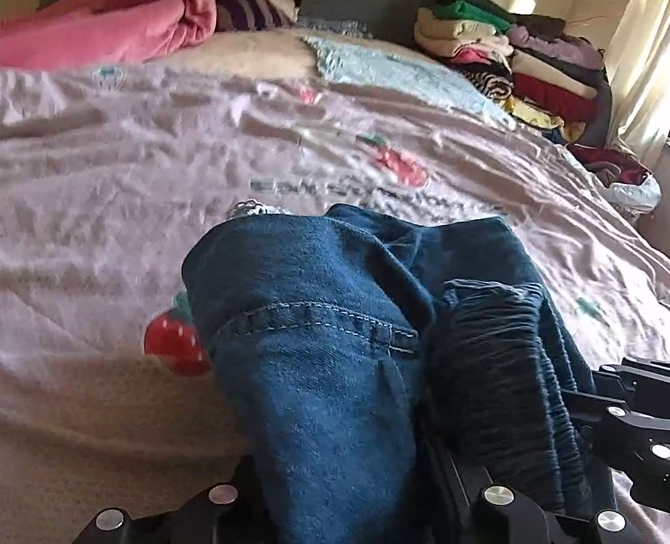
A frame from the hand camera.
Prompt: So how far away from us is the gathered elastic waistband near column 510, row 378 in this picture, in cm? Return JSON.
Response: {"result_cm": 12}

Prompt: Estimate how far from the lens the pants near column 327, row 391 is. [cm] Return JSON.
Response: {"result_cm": 9}

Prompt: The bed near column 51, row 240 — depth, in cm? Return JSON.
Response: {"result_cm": 22}

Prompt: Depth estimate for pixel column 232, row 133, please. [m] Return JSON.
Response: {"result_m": 0.37}

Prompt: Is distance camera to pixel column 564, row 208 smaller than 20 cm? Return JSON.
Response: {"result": false}

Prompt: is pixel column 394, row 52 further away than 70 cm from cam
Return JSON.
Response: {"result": true}

